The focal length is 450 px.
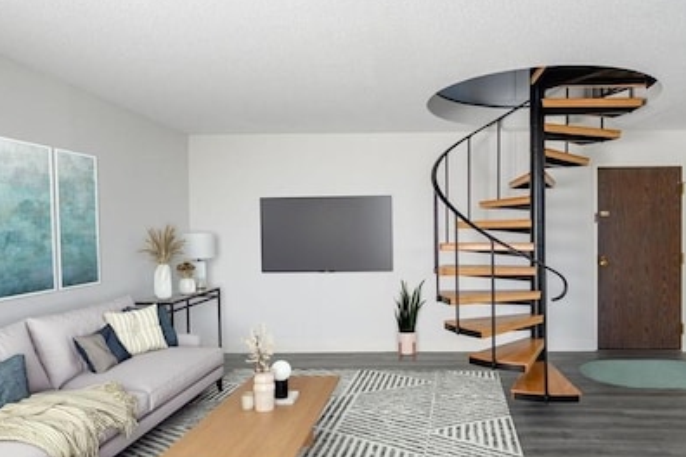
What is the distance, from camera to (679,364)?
4.09 m

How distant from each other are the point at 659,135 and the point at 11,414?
5.83 metres

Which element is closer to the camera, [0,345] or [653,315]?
[0,345]

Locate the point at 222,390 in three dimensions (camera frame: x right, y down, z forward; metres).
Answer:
(-0.99, 1.39, 4.05)

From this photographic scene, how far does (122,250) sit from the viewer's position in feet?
14.3

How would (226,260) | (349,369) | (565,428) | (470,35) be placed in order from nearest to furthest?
(470,35) → (565,428) → (349,369) → (226,260)

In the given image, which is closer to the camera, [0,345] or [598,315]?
[0,345]

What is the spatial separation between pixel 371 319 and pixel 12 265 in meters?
3.20

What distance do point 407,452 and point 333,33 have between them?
8.14 ft

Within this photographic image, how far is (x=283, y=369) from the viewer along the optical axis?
9.15 ft

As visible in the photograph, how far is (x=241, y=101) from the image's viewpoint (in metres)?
3.99

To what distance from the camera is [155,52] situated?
2.97 metres

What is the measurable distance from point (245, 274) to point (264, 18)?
3479mm

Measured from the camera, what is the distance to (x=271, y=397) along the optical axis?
2.71 meters

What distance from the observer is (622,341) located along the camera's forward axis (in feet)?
15.3

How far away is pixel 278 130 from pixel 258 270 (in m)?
1.60

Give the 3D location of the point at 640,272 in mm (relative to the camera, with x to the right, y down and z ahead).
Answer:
(3316, 492, 4629)

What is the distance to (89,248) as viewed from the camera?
3.93 m

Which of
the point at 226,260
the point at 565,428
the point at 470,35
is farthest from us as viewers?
the point at 226,260

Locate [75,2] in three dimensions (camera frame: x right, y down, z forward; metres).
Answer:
(-1.23, -1.06, 2.35)

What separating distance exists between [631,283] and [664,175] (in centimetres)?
124

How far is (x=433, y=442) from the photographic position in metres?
2.83

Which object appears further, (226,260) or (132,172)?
(226,260)
